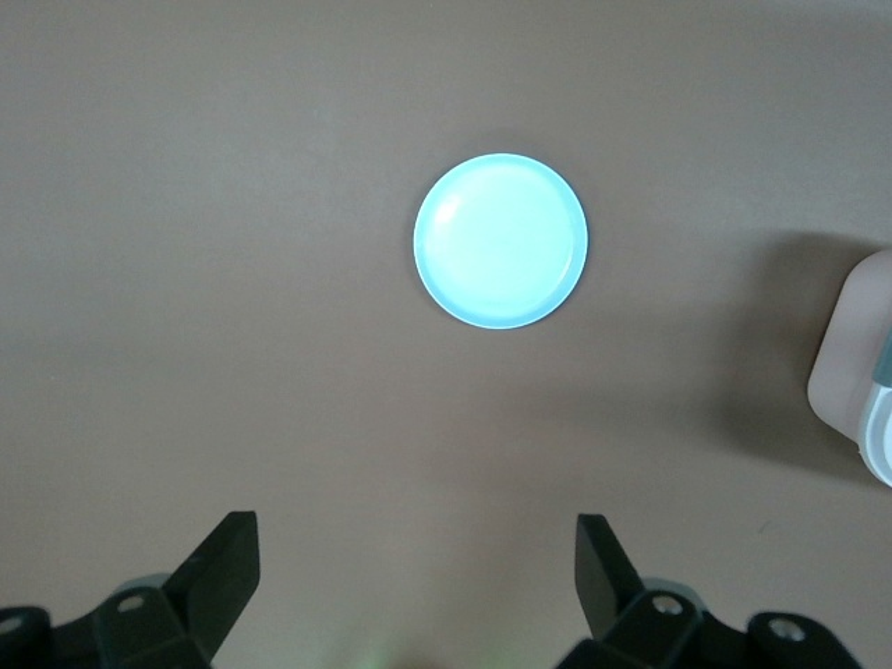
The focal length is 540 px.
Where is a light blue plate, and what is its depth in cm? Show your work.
Pixel: (499, 226)
Endpoints: (501, 154), (501, 328)
Size in the image = 328 - 154 = 174 px
Real size ≈ 18.6 cm
Distance = focal length · real size / size in the image = 540 · 18.6 / 174 = 57.7 cm
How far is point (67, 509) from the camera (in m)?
0.693
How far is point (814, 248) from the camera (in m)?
0.572
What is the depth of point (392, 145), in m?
0.587
